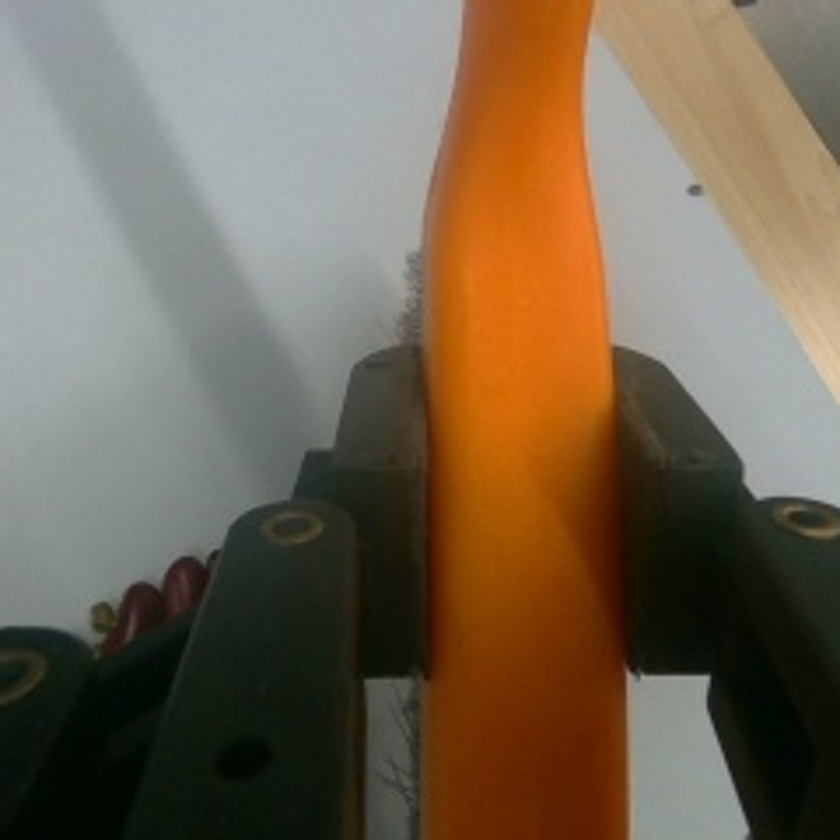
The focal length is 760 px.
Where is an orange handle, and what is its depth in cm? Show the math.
Location: (523, 708)
Edge pixels: (432, 420), (610, 420)
Apparent size = 610 − 432 = 178 px
Real size ≈ 2.0 cm
Distance from the camera = focal length × real size ÷ apparent size = 760 × 2.0 ÷ 178 = 8.5 cm
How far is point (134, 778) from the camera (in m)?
0.064
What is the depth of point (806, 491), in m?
0.214
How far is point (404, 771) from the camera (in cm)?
14.2
